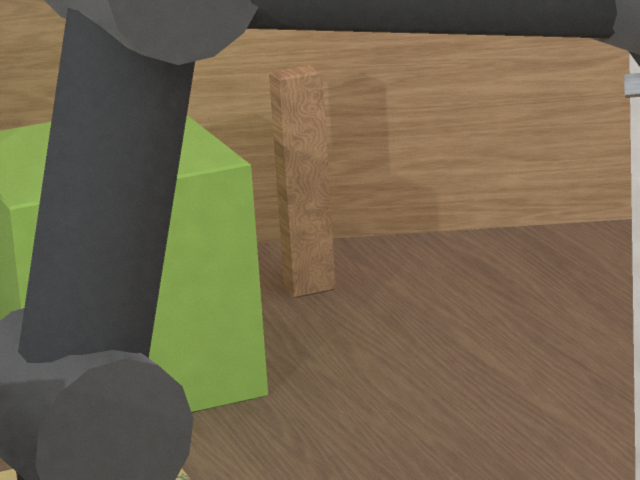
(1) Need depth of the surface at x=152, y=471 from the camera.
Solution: Approximately 1.39 m.
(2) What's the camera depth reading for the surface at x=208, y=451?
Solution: Approximately 3.54 m.
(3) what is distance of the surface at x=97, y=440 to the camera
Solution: Approximately 1.37 m.
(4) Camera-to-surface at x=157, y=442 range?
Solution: Approximately 1.39 m.
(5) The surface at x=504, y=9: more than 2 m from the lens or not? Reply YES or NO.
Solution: NO.
